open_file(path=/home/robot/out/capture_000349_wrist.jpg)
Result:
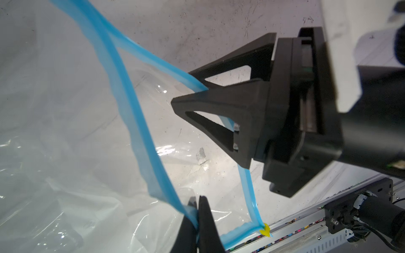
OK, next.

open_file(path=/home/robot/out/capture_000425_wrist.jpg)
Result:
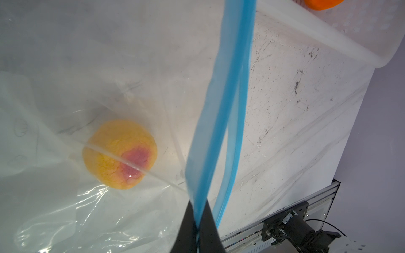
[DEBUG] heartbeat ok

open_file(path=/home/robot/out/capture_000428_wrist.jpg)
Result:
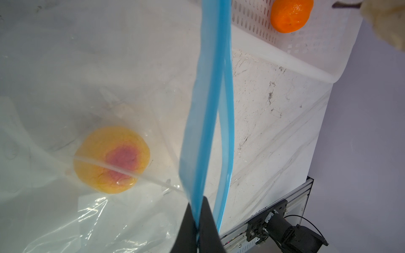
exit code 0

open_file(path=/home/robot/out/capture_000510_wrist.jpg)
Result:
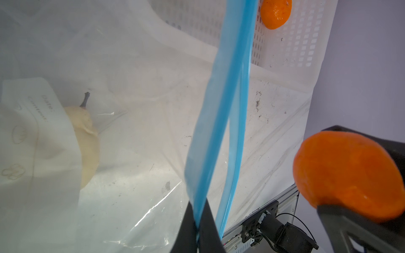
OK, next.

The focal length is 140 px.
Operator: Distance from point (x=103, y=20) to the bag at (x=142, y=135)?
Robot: 5.5 in
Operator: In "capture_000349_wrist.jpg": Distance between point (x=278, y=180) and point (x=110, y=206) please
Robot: 9.7 in
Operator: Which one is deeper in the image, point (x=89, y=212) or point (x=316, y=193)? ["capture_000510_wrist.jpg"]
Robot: point (x=89, y=212)
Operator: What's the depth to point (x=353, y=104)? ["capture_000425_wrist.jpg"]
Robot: 16.7 in
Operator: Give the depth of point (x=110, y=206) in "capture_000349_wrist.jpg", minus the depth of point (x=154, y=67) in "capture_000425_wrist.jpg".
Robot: 2.0 in
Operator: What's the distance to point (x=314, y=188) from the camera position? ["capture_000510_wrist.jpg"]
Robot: 3.8 in
